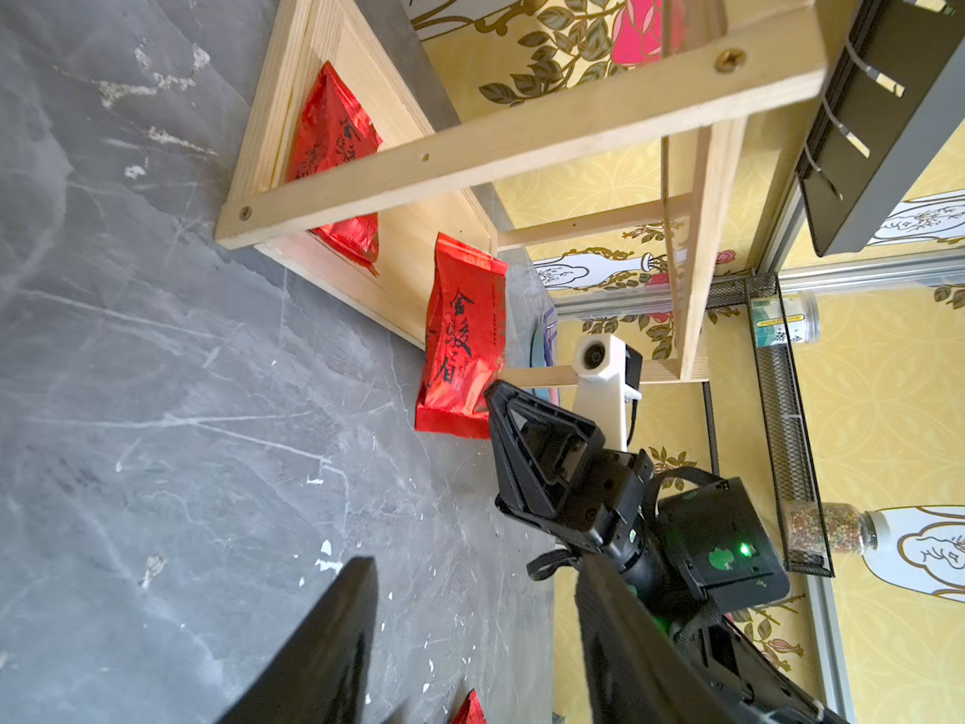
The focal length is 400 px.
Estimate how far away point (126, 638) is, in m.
0.151
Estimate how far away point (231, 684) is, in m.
0.185
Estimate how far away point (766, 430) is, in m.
0.663
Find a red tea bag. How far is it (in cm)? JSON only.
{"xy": [465, 303], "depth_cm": 23.6}
